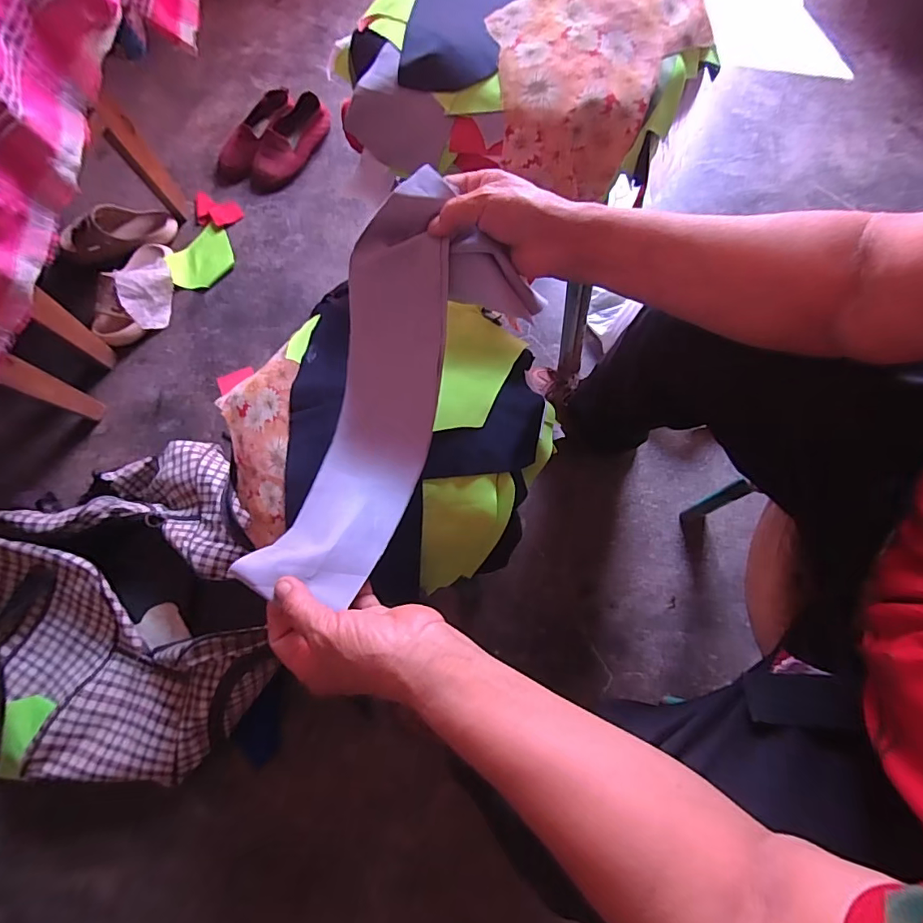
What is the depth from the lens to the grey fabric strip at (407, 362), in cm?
39.0
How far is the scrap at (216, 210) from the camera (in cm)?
98.1
